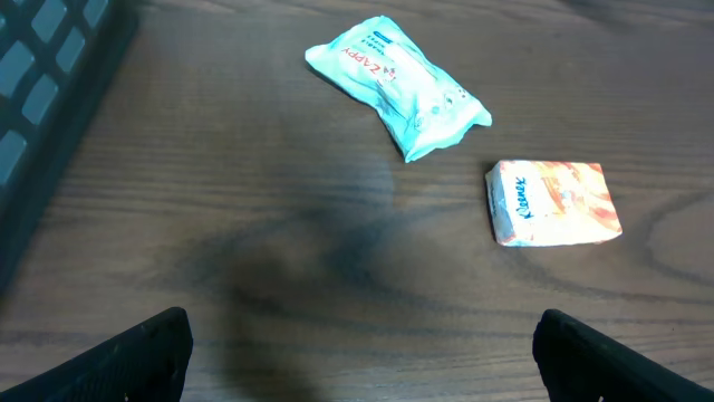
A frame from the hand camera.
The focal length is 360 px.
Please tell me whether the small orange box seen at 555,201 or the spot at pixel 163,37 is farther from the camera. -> Farther: the spot at pixel 163,37
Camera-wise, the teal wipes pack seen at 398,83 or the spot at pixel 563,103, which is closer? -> The nearer one is the teal wipes pack seen at 398,83.
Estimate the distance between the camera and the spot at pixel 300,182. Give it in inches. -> 9.4 in or so.
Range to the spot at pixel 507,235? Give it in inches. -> Depth: 9.1 in.
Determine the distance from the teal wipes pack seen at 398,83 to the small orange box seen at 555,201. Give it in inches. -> I'd say 5.0 in.
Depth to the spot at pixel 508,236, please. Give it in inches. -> 9.0 in.
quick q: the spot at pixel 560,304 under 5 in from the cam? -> No
